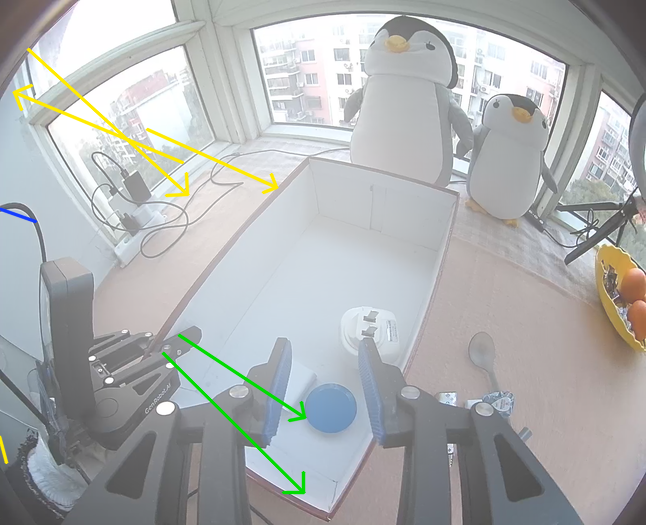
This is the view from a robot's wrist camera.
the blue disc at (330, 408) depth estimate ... 21.2 centimetres
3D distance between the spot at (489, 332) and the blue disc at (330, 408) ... 20.3 centimetres
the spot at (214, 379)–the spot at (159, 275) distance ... 21.3 centimetres
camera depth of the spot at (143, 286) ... 33.8 centimetres
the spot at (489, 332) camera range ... 24.7 centimetres
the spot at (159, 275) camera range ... 34.6 centimetres
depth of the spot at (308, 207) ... 33.4 centimetres
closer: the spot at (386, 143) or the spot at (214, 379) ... the spot at (214, 379)
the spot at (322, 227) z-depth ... 35.4 centimetres
